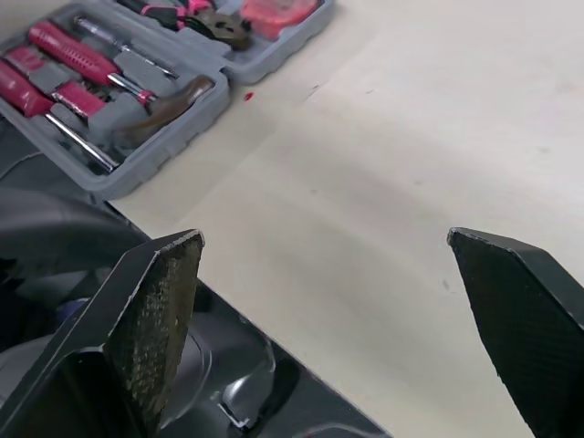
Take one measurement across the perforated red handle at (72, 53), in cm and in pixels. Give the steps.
True size ≈ 2.2 cm
Opposite edges: (65, 64), (80, 42)
Apparent size = sqrt((80 - 65)^2 + (64 - 42)^2) = 27 px
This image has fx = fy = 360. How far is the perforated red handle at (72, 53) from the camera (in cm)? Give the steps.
Distance = focal length * true size / apparent size = 360 * 2.2 / 27 = 29.3 cm
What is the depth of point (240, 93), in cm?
28.1
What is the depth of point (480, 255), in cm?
8.5
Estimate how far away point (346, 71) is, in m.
0.277
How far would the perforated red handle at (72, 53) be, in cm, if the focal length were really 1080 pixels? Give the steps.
Distance = focal length * true size / apparent size = 1080 * 2.2 / 27 = 88.0 cm
